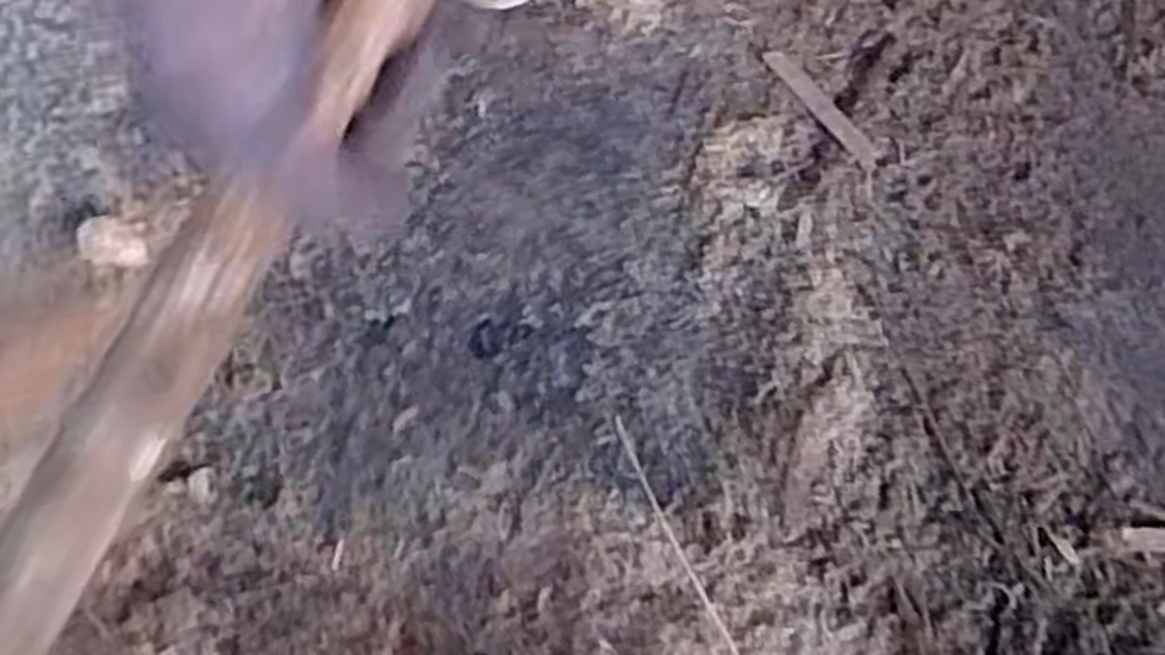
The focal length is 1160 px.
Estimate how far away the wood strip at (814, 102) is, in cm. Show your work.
Endpoints: (769, 51), (877, 164)
Real span ≈ 10.8 cm
Apparent span = √((877 − 769)² + (164 − 51)²) = 156 px
Distance = focal length × real span / apparent span = 1160 × 10.8 / 156 = 80.3 cm
